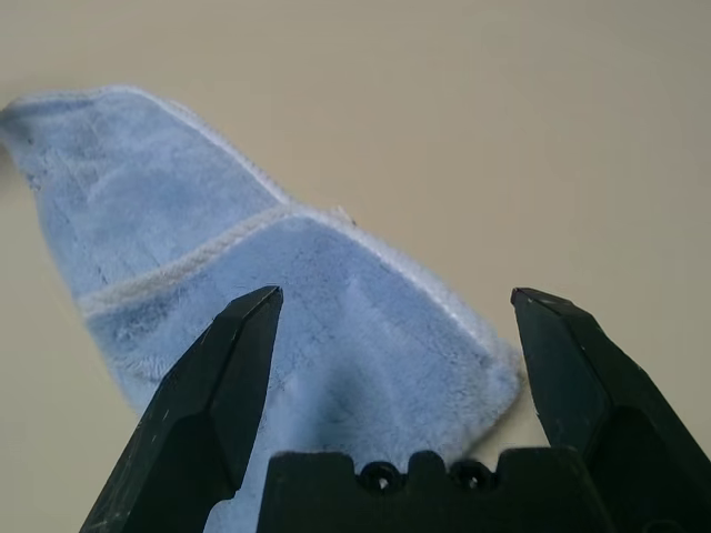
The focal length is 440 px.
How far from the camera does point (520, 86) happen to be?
311 millimetres

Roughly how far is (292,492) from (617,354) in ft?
0.226

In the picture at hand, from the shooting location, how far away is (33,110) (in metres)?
0.301

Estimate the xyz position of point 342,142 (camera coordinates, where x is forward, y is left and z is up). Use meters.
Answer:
(0.279, 0.004, 0.079)

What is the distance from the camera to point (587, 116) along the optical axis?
0.285 meters

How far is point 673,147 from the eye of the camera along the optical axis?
26.2 cm

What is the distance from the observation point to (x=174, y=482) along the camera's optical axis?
2.86 inches

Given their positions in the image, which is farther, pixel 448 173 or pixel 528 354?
pixel 448 173

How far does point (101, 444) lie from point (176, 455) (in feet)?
0.405

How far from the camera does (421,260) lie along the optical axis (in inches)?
8.55

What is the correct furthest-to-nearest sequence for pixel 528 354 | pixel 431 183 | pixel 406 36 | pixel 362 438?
pixel 406 36 → pixel 431 183 → pixel 362 438 → pixel 528 354

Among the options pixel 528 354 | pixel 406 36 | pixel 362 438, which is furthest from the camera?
pixel 406 36

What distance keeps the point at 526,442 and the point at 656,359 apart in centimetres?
6.9

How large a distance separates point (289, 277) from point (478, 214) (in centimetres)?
10.8

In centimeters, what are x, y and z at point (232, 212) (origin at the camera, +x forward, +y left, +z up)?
(23.3, 6.2, 2.9)

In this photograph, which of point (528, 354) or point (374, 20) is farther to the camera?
point (374, 20)

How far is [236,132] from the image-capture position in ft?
0.954

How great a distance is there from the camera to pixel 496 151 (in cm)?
26.7

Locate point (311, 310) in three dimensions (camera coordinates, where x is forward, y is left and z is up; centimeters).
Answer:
(19.0, 1.6, -1.9)

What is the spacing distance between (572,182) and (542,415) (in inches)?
7.27

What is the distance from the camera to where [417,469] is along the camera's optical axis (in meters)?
0.062

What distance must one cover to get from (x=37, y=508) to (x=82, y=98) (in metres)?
0.276

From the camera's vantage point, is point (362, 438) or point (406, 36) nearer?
point (362, 438)
